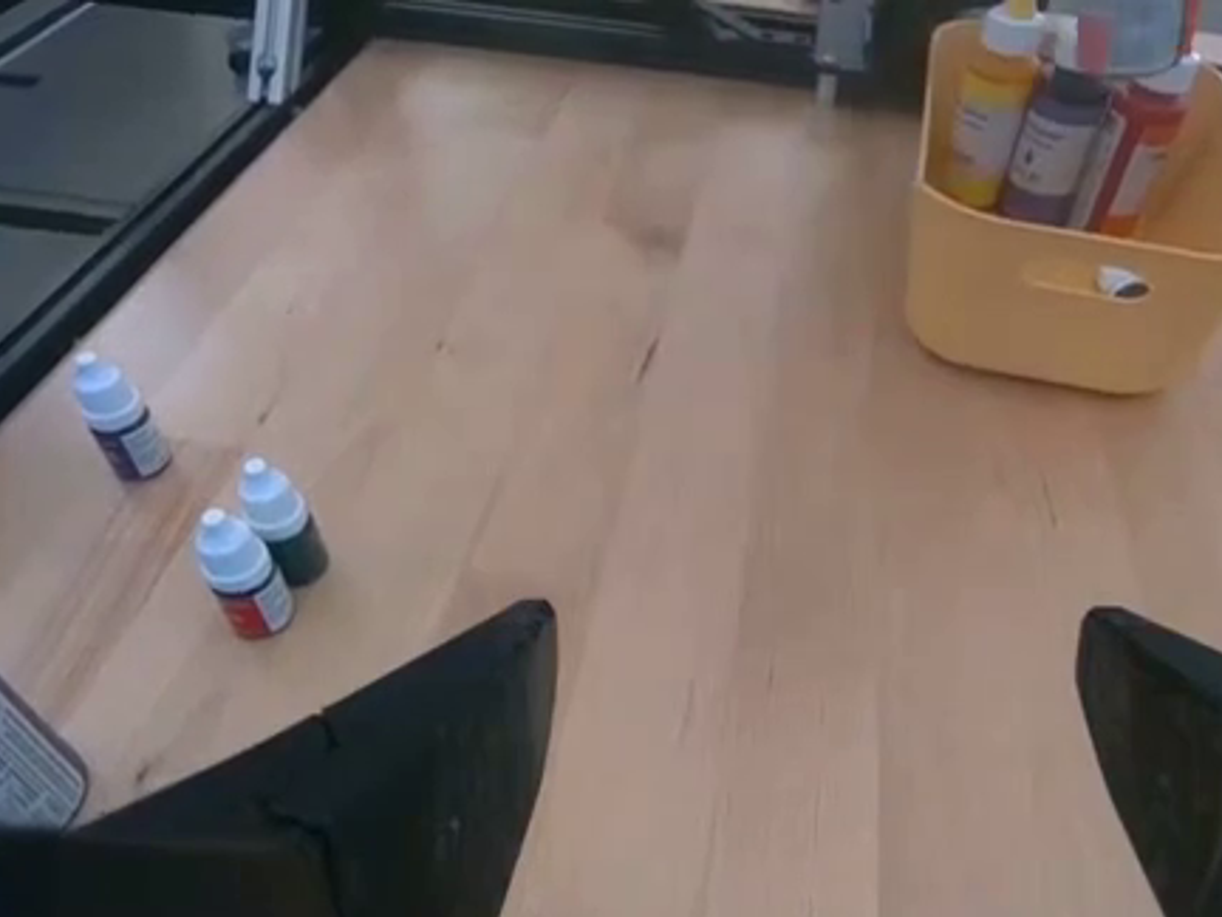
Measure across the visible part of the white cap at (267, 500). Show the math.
Physical size ≈ 2.2 cm
Opposite edges: (244, 473), (295, 534)
Apparent size = √((295 - 244)² + (534 - 473)²) = 80 px
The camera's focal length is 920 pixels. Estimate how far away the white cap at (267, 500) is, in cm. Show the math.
Distance = focal length · physical size / apparent size = 920 · 2.2 / 80 = 25.3 cm
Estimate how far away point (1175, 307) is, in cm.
33.7
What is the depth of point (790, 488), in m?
0.342
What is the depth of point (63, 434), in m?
0.331
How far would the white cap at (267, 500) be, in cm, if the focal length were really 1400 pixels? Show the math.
Distance = focal length · physical size / apparent size = 1400 · 2.2 / 80 = 38.5 cm
